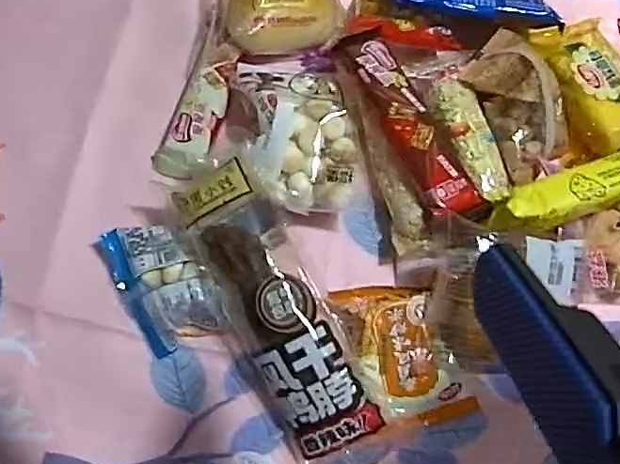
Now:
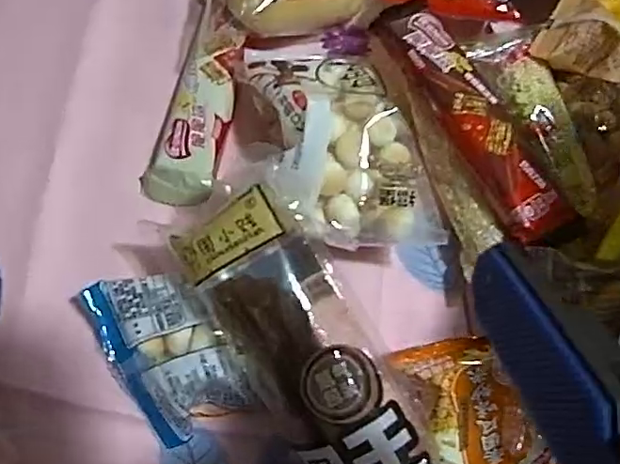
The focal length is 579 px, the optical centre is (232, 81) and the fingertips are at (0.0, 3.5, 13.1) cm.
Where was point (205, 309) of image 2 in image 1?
[193, 249]
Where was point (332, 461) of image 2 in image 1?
[277, 364]
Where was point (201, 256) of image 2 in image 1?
[192, 206]
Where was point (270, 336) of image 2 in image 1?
[238, 269]
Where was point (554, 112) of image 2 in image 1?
[473, 121]
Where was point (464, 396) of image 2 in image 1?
[383, 330]
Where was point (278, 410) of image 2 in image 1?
[243, 330]
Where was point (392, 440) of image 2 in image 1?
[321, 350]
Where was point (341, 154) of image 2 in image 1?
[301, 143]
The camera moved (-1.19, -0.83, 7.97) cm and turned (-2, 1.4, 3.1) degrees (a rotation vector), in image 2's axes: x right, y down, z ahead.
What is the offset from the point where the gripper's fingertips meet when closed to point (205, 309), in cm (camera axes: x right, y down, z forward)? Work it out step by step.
In image 1: (193, 249)
Lens distortion: too large to triangulate
Depth ≈ 20.1 cm
Right of the camera ≈ -1.0 cm
Down from the camera ≈ 8.4 cm
Offset = (right, down, depth) − fingertips = (-1.0, 8.4, 20.1) − (0.0, 3.5, 13.1) = (-1.0, 4.9, 7.0) cm
Between the fingers? no
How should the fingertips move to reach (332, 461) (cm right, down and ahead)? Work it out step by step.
In image 1: (277, 364)
Lens distortion: too large to triangulate
Depth ≈ 15.5 cm
Right of the camera ≈ 3.2 cm
Down from the camera ≈ 12.3 cm
Offset = (right, down, depth) − fingertips = (3.2, 12.3, 15.5) − (0.0, 3.5, 13.1) = (3.2, 8.8, 2.4) cm
Between the fingers? no
